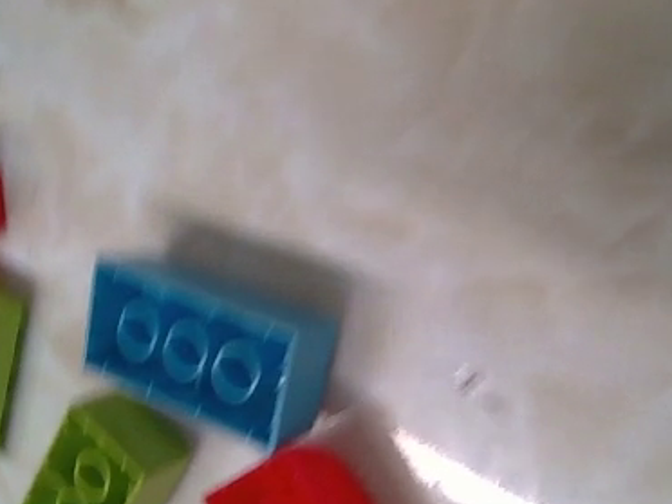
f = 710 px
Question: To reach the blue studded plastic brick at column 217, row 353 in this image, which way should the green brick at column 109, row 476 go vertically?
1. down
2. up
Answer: 2

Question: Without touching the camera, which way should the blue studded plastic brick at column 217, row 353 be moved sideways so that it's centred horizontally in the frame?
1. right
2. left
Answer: 1

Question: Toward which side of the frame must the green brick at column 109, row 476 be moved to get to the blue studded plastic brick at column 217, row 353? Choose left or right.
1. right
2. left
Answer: 1

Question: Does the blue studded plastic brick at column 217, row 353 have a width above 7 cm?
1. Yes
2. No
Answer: 2

